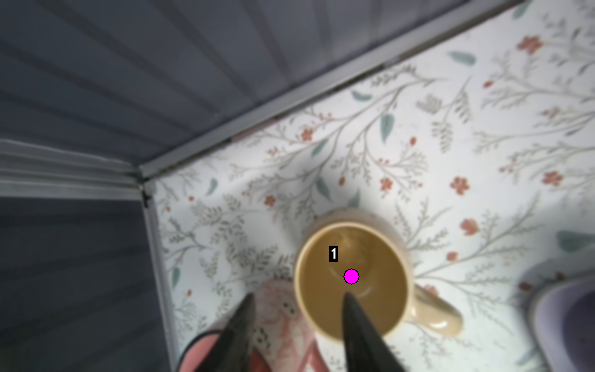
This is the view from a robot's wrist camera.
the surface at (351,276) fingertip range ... 14.6 cm
